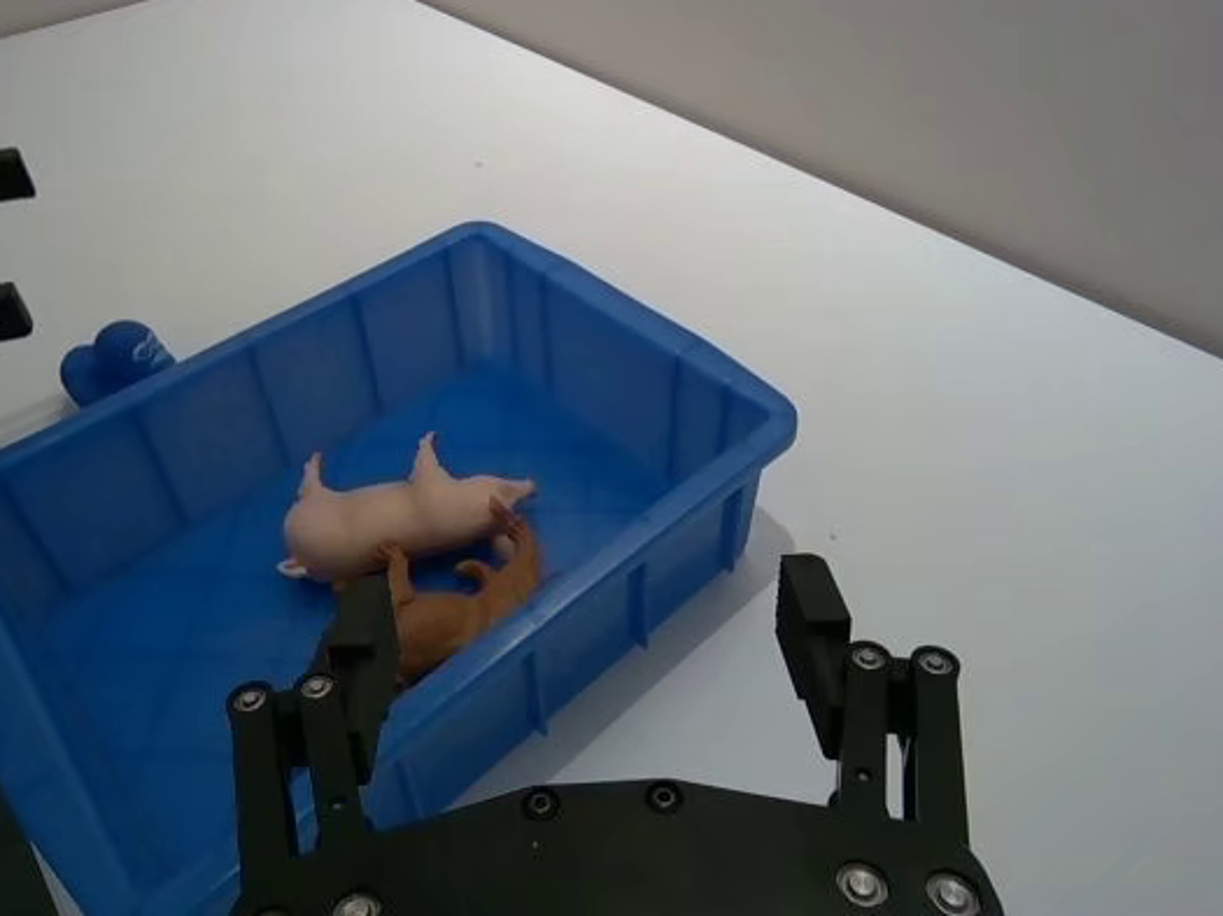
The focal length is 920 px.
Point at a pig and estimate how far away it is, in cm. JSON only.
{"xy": [338, 532], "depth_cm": 33.0}
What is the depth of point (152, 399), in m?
0.329
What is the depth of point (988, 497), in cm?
37.0
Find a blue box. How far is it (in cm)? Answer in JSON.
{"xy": [105, 590], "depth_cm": 34.5}
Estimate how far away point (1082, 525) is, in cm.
35.8
